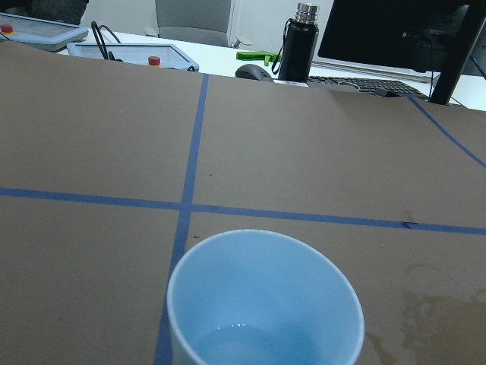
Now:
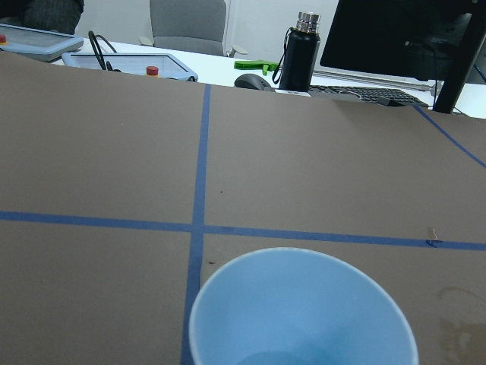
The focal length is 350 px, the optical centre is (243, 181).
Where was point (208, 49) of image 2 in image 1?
[213, 39]
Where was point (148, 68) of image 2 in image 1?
[150, 58]
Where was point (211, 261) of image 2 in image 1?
[196, 235]
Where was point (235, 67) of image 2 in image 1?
[237, 57]
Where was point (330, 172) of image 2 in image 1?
[317, 159]
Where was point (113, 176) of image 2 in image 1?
[110, 158]
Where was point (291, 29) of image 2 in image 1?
[290, 20]
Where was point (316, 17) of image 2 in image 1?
[314, 8]
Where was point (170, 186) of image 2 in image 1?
[162, 169]
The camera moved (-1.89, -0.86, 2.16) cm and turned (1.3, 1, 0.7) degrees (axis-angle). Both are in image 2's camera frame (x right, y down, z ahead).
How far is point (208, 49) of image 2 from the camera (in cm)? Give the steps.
In image 1: (213, 39)
Lens distortion: small
Corrected for the turn = (213, 39) rotated by (-1.3, -1, -0.7) degrees = (205, 48)
Disparity in x = 205 − 208 = -3 px, too small to triangulate
Estimated depth ≈ 207.0 cm
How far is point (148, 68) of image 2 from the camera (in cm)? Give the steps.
In image 1: (150, 58)
Lens distortion: small
Corrected for the turn = (150, 58) rotated by (-1.3, -1, -0.7) degrees = (143, 67)
Disparity in x = 143 − 148 = -5 px, too small to triangulate
Estimated depth ≈ 82.9 cm
